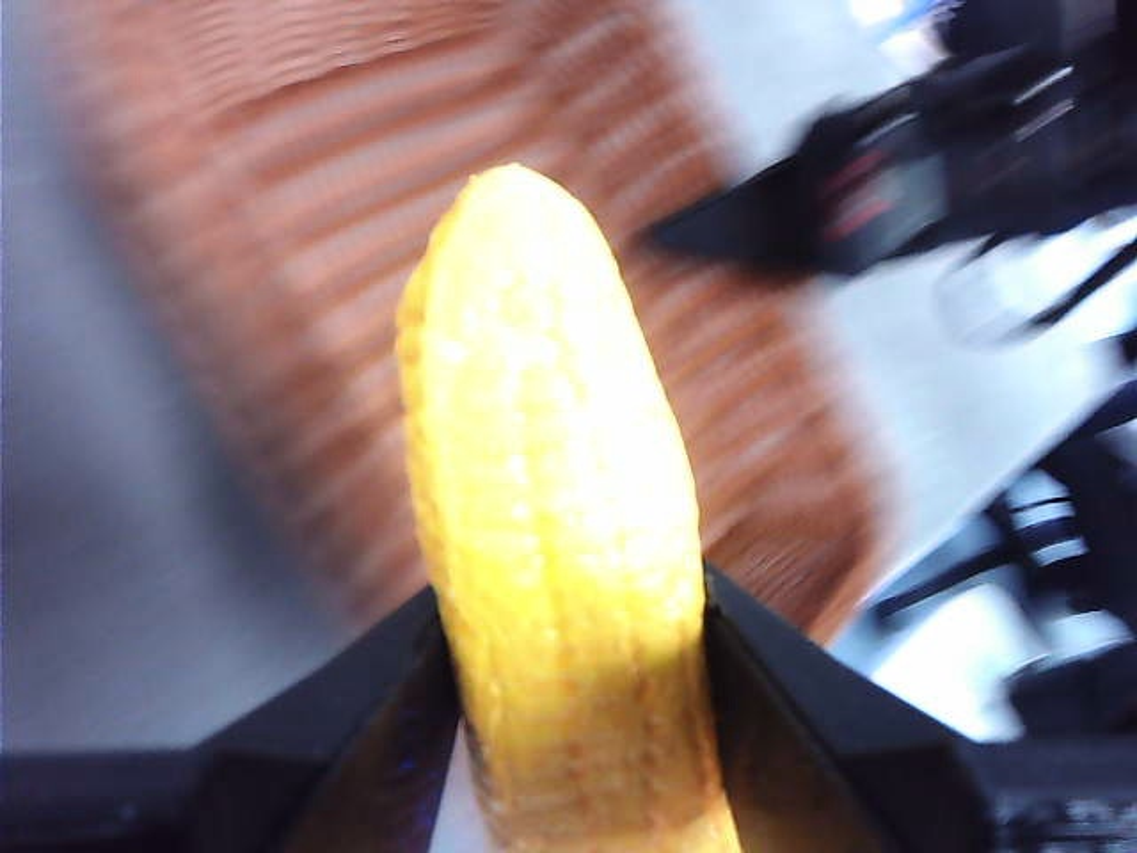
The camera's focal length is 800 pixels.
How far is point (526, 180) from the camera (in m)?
0.120
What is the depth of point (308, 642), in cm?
31.2
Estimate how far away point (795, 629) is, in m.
0.113
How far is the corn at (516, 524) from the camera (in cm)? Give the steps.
Real size: about 4.1 cm
Opposite edges: (418, 539), (695, 497)
Size in the image = sqrt((695 - 418)^2 + (539 - 497)^2) = 280 px
Depth = focal length * real size / size in the image = 800 * 4.1 / 280 = 11.7 cm
